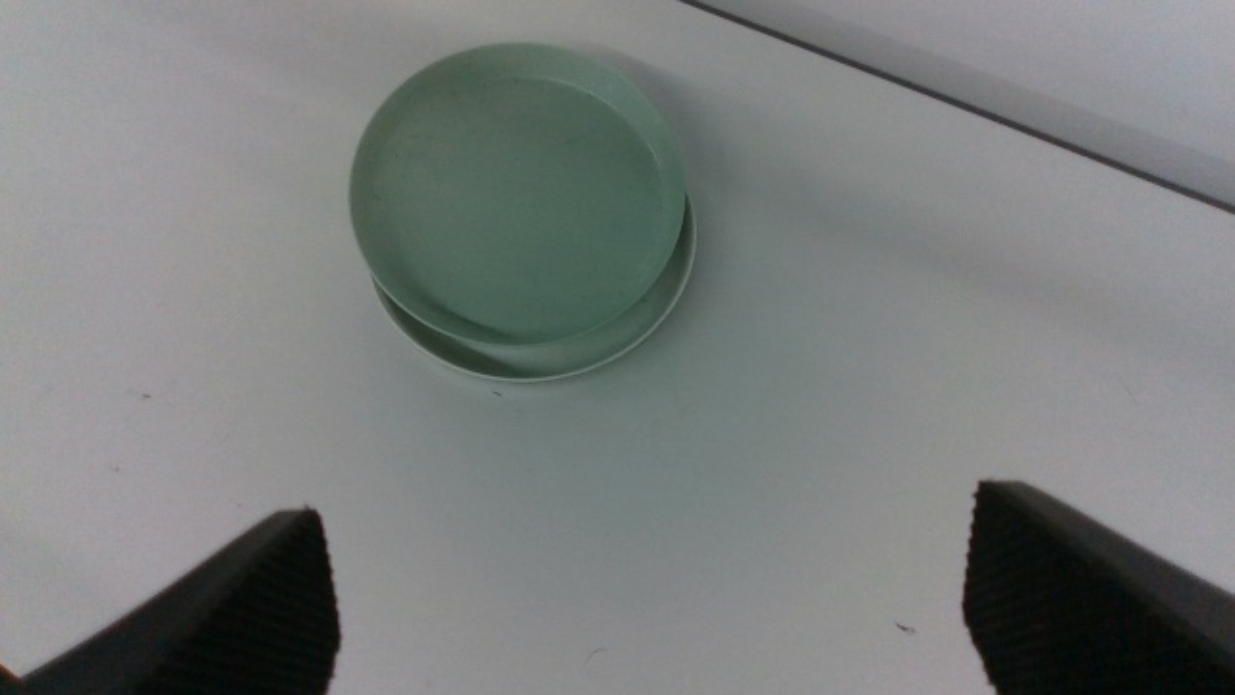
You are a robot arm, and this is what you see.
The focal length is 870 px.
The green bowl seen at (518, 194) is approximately 186 millimeters in width.
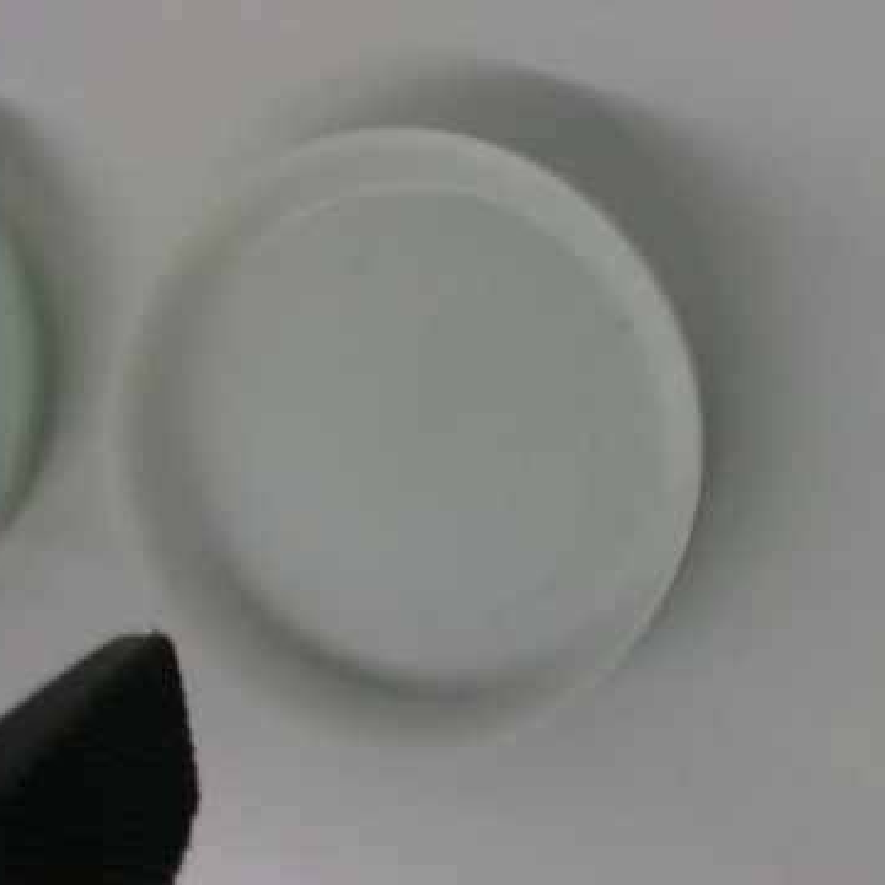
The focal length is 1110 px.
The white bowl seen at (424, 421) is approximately 185 millimeters in width.
